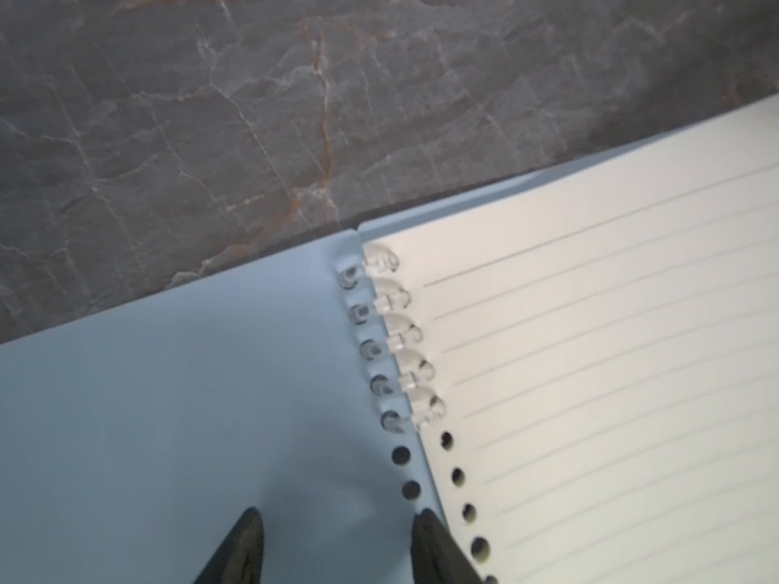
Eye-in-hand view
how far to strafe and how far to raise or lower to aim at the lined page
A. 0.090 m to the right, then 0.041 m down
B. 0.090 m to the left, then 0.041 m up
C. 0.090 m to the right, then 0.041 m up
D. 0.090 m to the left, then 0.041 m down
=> C
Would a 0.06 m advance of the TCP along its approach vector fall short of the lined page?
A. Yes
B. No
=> B
